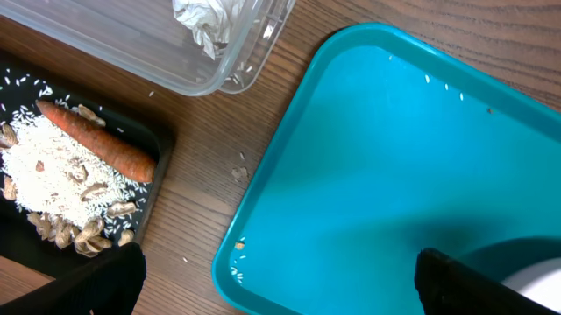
which way does the carrot need to move to get to the black tray at (31, 252)? left or right?
left
With the gripper fingers opening to 1 centimeter, is the carrot too wide to fit between them?
yep
Ignoring horizontal offset, is the black tray at (31, 252) down or up from the carrot in the frame?
down
